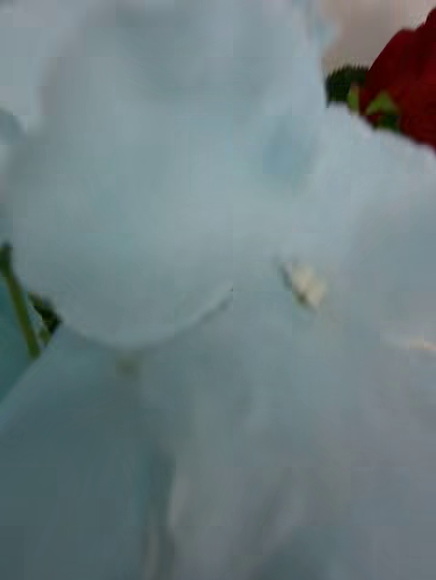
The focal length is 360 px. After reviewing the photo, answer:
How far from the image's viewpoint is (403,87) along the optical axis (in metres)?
0.15

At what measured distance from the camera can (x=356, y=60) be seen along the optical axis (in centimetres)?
17.3

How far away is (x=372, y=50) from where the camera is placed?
175 millimetres

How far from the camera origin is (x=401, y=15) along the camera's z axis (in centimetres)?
17.5

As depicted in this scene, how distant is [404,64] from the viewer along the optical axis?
148mm

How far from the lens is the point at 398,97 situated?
14.7cm

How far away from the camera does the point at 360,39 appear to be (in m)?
0.17

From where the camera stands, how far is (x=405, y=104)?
0.15m

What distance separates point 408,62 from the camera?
0.15 meters
